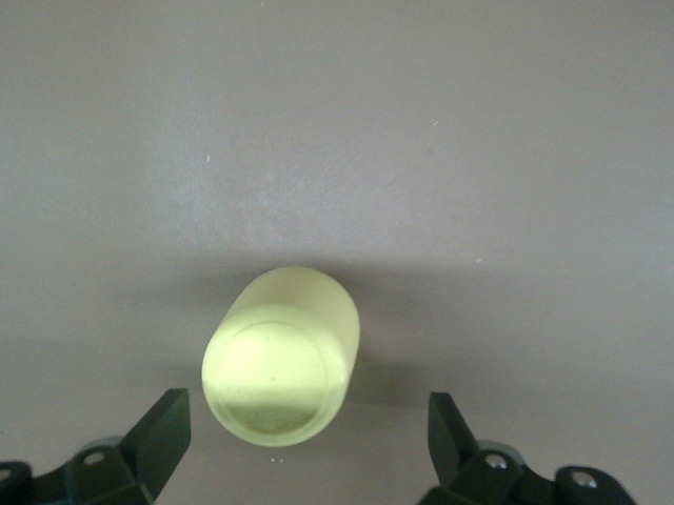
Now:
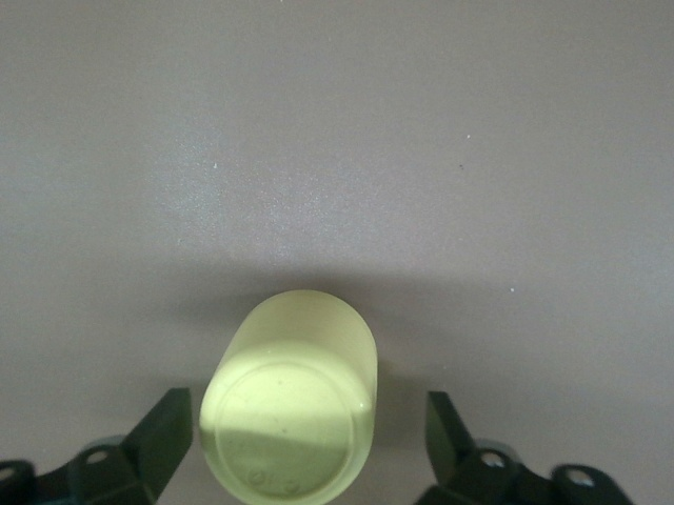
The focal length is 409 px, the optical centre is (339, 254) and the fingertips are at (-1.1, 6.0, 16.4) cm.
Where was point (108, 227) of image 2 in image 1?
[115, 217]
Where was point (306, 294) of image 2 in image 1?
[295, 269]
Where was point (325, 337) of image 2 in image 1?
[308, 302]
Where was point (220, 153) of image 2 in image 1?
[212, 146]
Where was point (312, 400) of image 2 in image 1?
[294, 352]
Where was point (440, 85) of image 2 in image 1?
[410, 77]
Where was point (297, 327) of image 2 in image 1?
[283, 295]
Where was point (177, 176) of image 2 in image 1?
[174, 168]
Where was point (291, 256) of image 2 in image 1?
[279, 236]
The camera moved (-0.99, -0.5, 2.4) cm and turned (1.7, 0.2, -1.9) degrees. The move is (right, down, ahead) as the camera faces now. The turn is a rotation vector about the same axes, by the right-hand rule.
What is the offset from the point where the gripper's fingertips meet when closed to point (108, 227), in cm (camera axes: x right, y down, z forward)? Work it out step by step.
Same point in image 1: (115, 217)
Lens distortion: small
With the camera's turn undone = (115, 217) rotated by (-1.7, -0.2, 1.9) degrees = (115, 222)
Disparity in x = 115 - 108 = 7 px, too small to triangulate
Depth ≈ 20.6 cm
Right of the camera = (x - centre x) · depth / focal length = (108 - 339) · 20.6 / 409 = -11.6 cm
Down from the camera = (y - centre y) · depth / focal length = (227 - 254) · 20.6 / 409 = -1.4 cm
From the fingertips = (right, down, depth) - fingertips = (-11.6, -1.4, 20.6) - (-1.1, 6.0, 16.4) = (-10.5, -7.4, 4.2) cm
Between the fingers? no
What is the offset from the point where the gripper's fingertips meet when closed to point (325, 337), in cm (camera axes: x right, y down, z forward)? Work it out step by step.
Same point in image 1: (308, 302)
Lens distortion: small
With the camera's turn undone = (308, 302) rotated by (-1.7, -0.2, 1.9) degrees = (305, 313)
Disparity in y = 313 - 337 = -24 px
Pixels from centre = 313 - 254 = 59 px
Depth = (focal length · move down - pixels from centre · move ahead) / disparity = (409 · (-0.5) - 59 · 2.4) / (-24) = (-204.5 - 141.6) / (-24) = -346.1 / (-24) = 14.4 cm
Right of the camera = (x - centre x) · depth / focal length = (325 - 339) · 14.4 / 409 = -0.5 cm
Down from the camera = (y - centre y) · depth / focal length = (337 - 254) · 14.4 / 409 = 2.9 cm
From the fingertips = (right, down, depth) - fingertips = (-0.5, 2.9, 14.4) - (-1.1, 6.0, 16.4) = (0.6, -3.1, -2.0) cm
Between the fingers? no
